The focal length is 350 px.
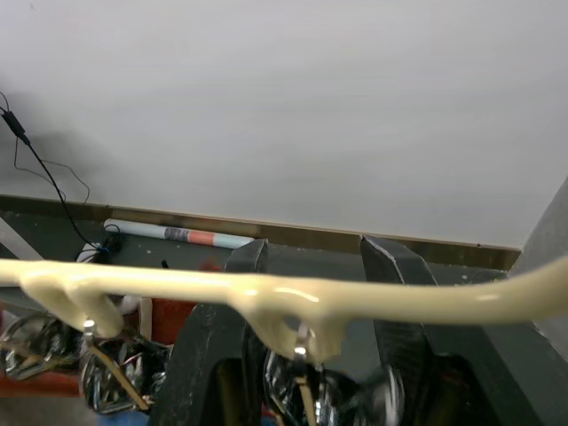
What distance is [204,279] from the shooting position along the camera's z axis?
0.064 metres

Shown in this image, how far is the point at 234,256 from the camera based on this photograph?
0.273ft

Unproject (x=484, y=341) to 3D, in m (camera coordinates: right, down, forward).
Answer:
(0.038, 0.025, 0.065)

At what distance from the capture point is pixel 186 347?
61 millimetres

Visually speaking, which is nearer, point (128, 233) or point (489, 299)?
point (489, 299)

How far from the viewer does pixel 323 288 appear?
0.062 metres

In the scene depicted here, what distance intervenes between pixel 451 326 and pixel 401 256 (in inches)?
0.80

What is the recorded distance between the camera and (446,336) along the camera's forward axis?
6.6cm

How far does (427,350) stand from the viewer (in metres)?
0.066

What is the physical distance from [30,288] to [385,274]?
76 millimetres

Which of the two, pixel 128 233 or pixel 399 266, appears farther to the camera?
pixel 128 233

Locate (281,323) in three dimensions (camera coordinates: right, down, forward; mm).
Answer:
(-1, 21, 65)

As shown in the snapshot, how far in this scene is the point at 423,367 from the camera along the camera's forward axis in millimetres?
66

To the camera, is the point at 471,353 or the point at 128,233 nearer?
the point at 471,353

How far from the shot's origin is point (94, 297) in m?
0.064

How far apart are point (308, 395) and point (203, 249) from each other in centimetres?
111.3

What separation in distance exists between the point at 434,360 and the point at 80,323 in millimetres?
71
